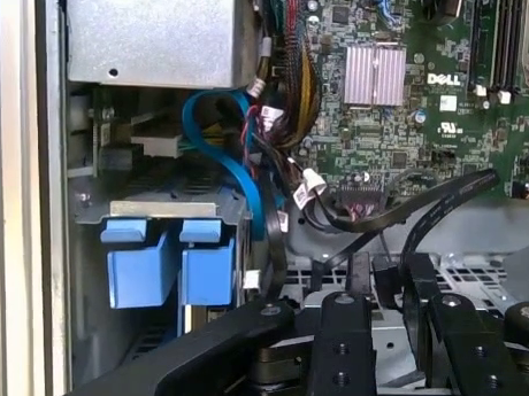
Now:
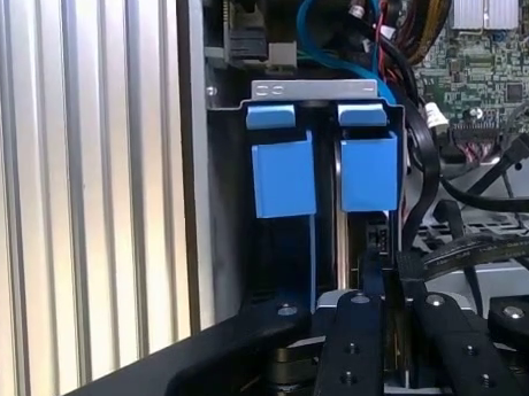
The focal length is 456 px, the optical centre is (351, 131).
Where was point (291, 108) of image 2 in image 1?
[143, 224]
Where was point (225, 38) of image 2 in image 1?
[95, 156]
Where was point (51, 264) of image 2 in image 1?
out of view
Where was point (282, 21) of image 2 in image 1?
[174, 107]
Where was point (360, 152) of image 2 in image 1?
[199, 259]
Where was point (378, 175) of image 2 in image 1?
[215, 277]
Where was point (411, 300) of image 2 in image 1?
on the gripper
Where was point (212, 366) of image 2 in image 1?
on the gripper
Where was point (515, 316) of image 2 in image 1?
on the gripper
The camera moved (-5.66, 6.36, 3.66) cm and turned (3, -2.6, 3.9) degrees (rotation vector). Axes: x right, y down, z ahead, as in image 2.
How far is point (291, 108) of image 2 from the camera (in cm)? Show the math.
Match in image 1: (143, 224)
Lens distortion: small
With the camera's turn undone = (143, 224) rotated by (-3, 2.6, -3.9) degrees = (173, 260)
Parallax in y = 260 - 108 = 152 px
Pixels from centre = 260 - 131 = 129 px
Depth = (focal length * move down - pixels from centre * move ahead) / parallax = (456 * 6.36 - 129 * 3.66) / 152 = (2900.16 - 472.14) / 152 = 2428.02 / 152 = 16.0 cm
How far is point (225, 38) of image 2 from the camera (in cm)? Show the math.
Match in image 1: (95, 156)
Lens distortion: small
With the camera's turn undone = (95, 156) rotated by (-3, 2.6, -3.9) degrees = (123, 196)
Parallax in y = 196 - 38 = 158 px
Pixels from centre = 196 - 131 = 65 px
Depth = (focal length * move down - pixels from centre * move ahead) / parallax = (456 * 6.36 - 65 * 3.66) / 158 = (2900.16 - 237.9) / 158 = 2662.26 / 158 = 16.8 cm
